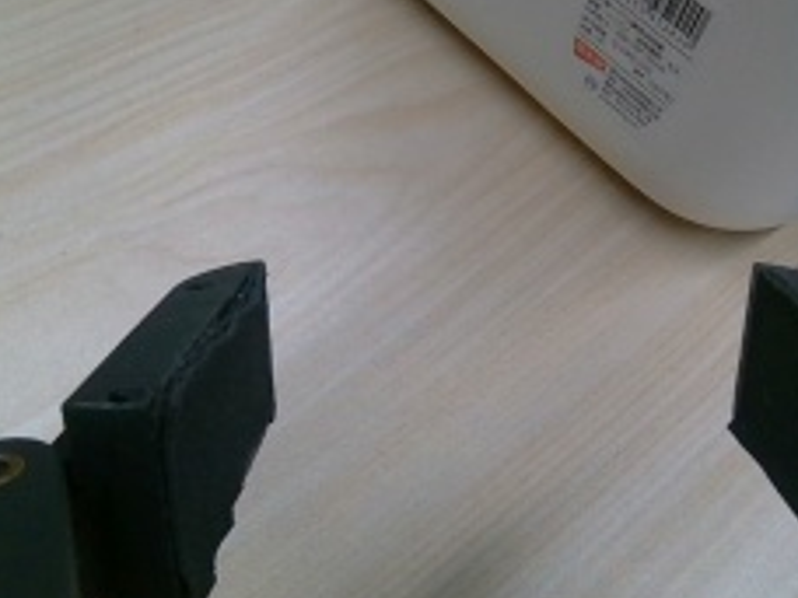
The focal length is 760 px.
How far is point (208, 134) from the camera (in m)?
0.191
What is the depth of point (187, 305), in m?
0.088
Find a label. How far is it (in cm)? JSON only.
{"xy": [642, 22], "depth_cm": 15.0}
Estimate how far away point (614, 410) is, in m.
0.165
